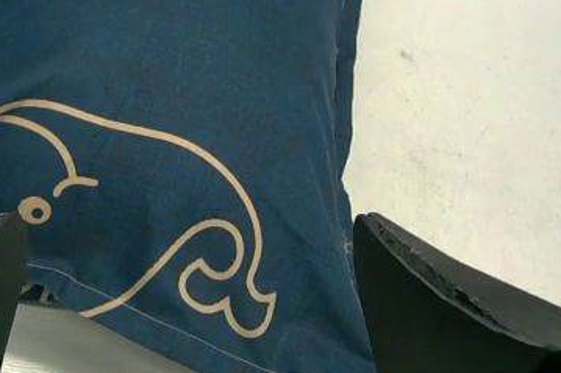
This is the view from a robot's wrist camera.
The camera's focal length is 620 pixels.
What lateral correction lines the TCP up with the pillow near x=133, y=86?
4.4 cm to the left
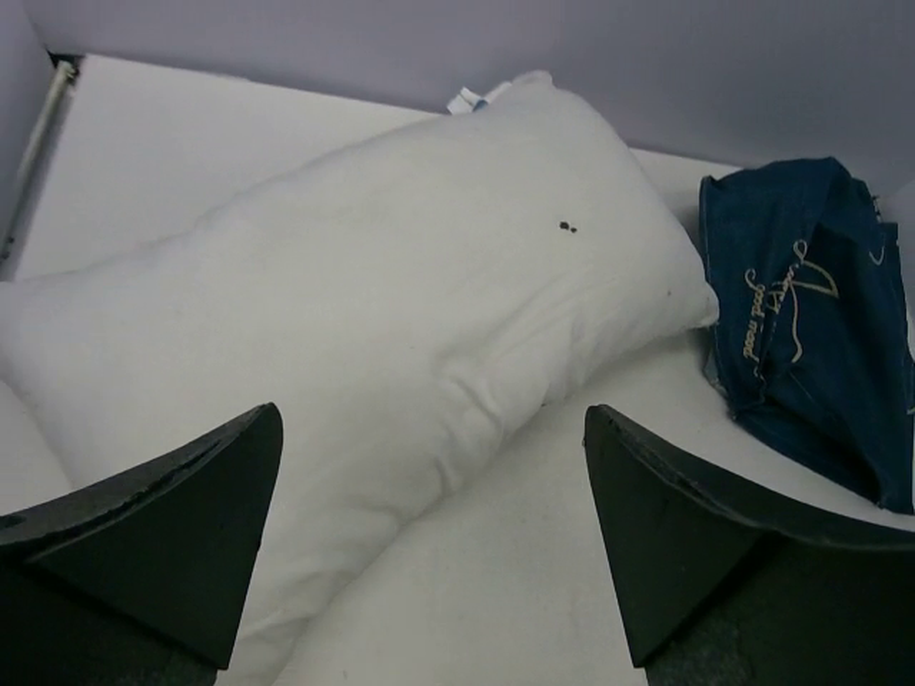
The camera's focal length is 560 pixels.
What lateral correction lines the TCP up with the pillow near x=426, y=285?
1.8 cm to the left
